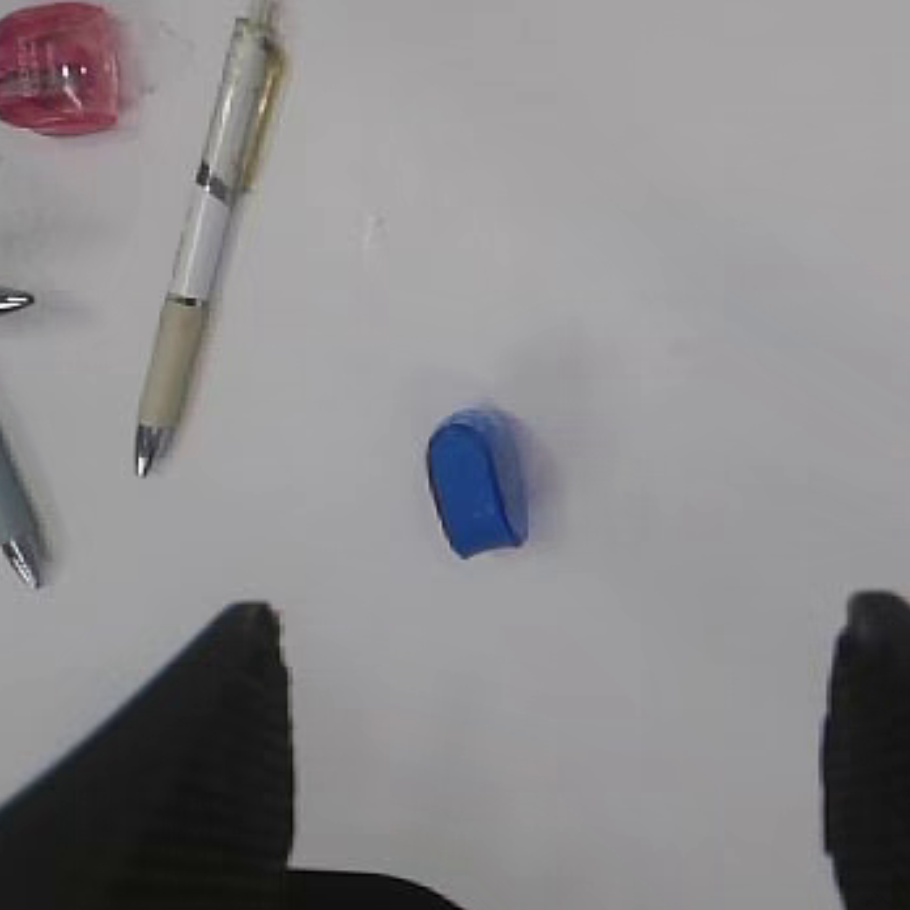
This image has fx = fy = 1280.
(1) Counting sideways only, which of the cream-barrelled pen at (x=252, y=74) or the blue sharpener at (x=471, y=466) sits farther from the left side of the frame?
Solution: the blue sharpener
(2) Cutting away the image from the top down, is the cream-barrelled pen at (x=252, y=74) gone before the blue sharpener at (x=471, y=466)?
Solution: yes
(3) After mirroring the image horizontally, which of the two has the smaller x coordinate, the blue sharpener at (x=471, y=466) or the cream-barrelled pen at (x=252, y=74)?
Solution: the blue sharpener
